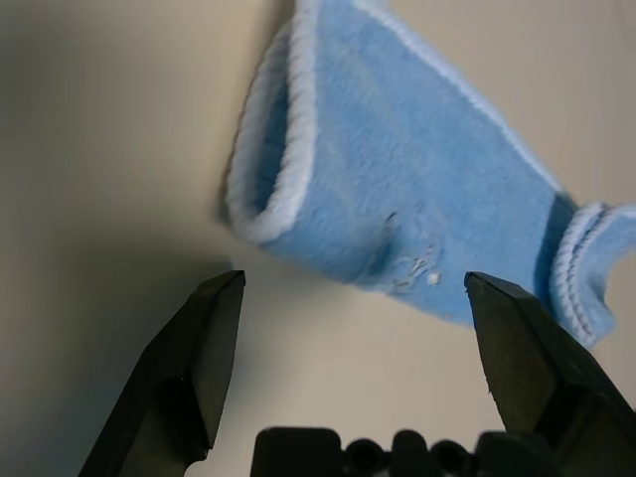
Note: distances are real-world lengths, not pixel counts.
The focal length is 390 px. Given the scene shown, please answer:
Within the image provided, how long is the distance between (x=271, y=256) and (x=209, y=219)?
2.6 cm

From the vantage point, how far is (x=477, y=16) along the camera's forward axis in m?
0.196

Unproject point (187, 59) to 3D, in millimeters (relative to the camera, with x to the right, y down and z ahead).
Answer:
(-42, -58, 125)

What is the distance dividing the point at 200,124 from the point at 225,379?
0.079 m

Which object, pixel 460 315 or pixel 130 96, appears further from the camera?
pixel 460 315

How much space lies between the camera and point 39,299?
10.3cm

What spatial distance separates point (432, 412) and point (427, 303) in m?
0.062

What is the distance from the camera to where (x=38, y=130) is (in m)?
0.102

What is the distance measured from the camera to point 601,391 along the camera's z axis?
0.223 ft

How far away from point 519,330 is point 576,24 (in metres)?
0.301

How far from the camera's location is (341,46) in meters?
0.135

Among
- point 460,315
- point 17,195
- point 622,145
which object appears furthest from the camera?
point 622,145

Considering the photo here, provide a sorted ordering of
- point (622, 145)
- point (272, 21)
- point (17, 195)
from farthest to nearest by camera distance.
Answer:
point (622, 145) > point (272, 21) > point (17, 195)

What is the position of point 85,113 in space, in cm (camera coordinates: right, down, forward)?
(-6.4, -3.5, 10.8)

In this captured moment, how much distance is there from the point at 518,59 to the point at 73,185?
0.776ft

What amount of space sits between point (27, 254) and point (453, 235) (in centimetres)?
16.2

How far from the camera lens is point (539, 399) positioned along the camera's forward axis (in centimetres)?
7.6

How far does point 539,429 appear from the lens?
0.252ft

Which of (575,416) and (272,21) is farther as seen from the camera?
(272,21)

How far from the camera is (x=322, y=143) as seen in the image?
127 mm

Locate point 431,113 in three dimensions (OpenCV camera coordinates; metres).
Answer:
(0.049, -0.055, 0.167)

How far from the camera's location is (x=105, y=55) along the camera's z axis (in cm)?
11.1

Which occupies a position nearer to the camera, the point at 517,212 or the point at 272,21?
the point at 272,21
